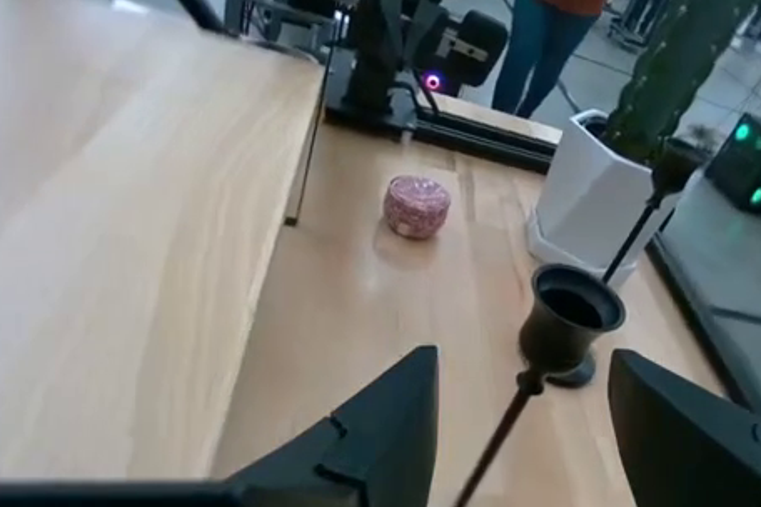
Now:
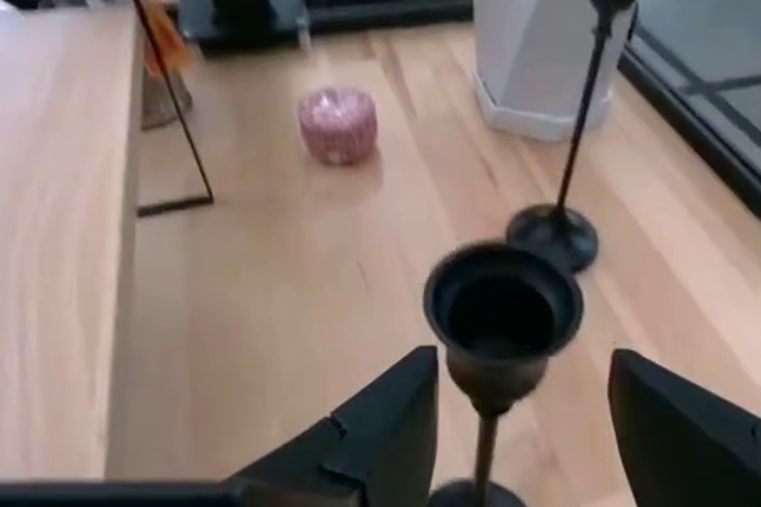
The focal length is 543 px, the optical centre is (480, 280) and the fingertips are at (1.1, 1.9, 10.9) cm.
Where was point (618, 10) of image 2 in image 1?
[670, 192]
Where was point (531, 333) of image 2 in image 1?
[587, 322]
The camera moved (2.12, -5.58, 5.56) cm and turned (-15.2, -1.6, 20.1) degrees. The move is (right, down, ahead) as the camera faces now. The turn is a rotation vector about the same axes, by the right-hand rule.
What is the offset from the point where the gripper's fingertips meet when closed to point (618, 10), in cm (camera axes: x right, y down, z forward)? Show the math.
Same point in image 1: (670, 192)
Lens distortion: small
Corrected for the turn = (670, 192) rotated by (15.2, 1.6, -20.1) degrees = (634, -38)
Parallax in y = -38 - 10 = -48 px
Pixels from centre = -38 - 280 = -318 px
Depth = (focal length * move down - pixels from centre * move ahead) / parallax = (543 * (-5.58) - (-318) * 5.56) / (-48) = (-3029.94 - (-1768.08)) / (-48) = -1261.86 / (-48) = 26.3 cm
Right of the camera ~ 6.7 cm
Down from the camera ~ -13.3 cm
Offset = (right, down, depth) - fingertips = (6.7, -13.3, 26.3) - (1.1, 1.9, 10.9) = (5.6, -15.2, 15.4) cm
Is that point where the fingertips would close? no
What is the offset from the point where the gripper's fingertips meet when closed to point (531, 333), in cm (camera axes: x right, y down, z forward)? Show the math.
Same point in image 1: (587, 322)
Lens distortion: small
Corrected for the turn = (587, 322) rotated by (15.2, 1.6, -20.1) degrees = (588, 136)
Parallax in y = 136 - 333 = -197 px
Pixels from centre = 136 - 280 = -144 px
Depth = (focal length * move down - pixels from centre * move ahead) / parallax = (543 * (-5.58) - (-144) * 5.56) / (-197) = (-3029.94 - (-800.64)) / (-197) = -2229.3 / (-197) = 11.3 cm
Right of the camera = (x - centre x) * depth / focal length = (531 - 480) * 11.3 / 543 = 1.1 cm
Down from the camera = (y - centre y) * depth / focal length = (333 - 280) * 11.3 / 543 = 1.1 cm
Offset = (right, down, depth) - fingertips = (1.1, 1.1, 11.3) - (1.1, 1.9, 10.9) = (0.0, -0.8, 0.4) cm
Is that point where the fingertips would close? maybe
